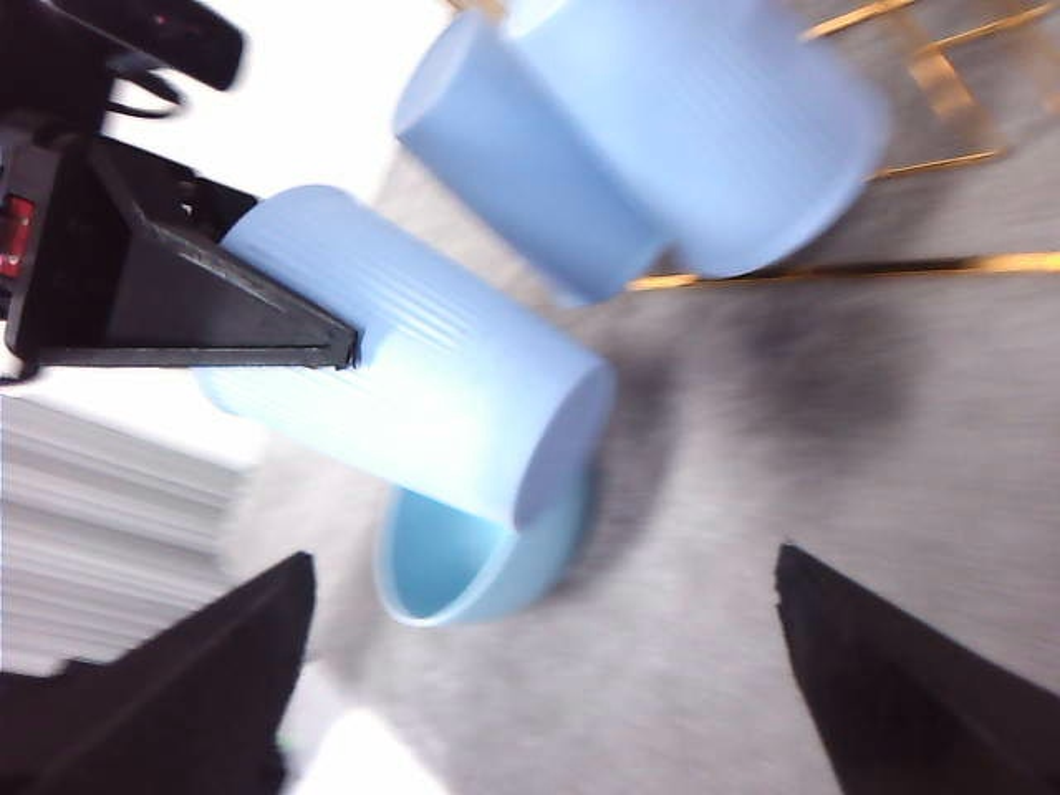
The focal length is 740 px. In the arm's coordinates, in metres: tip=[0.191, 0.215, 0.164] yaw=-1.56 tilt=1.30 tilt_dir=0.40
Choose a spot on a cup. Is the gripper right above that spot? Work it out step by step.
Cup: pixel (416, 399)
Going straight down, the gripper lands at: (999, 739)
Offset right in the image ~ -0.054 m
Offset up in the image ~ 0.074 m
Image right, in the arm's axes = (cos(yaw), sin(yaw)) = (cos(-1.56), sin(-1.56)) = (0.011, -1.000)
Image up, in the arm's axes = (-sin(yaw), cos(yaw)) = (1.000, 0.011)
Move = offset right * image right + offset up * image up = -0.054 * (0.011, -1.000) + 0.074 * (1.000, 0.011) = (0.073, 0.055) m
Target = tip + move = (0.191, 0.215) + (0.073, 0.055) = (0.264, 0.270) m
Distance to move = sqrt(0.073**2 + 0.055**2) = 0.091 m
Lined up (within 0.02 m)? 0.091 >= 0.02, so no
